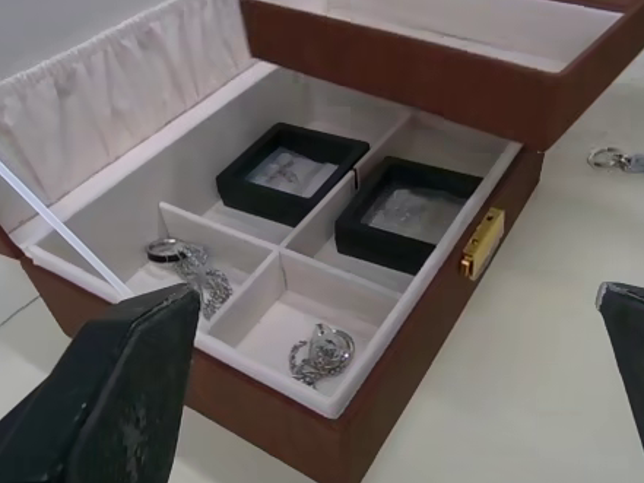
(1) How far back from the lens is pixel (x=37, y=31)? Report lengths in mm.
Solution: About 262 millimetres
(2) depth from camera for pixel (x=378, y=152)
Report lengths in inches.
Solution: About 13.2 inches
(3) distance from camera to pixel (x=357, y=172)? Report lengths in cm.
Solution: About 32.1 centimetres
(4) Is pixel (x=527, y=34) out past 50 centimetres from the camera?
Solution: No
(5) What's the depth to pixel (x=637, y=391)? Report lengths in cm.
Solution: About 8.7 centimetres
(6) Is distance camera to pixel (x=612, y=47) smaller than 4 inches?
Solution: No
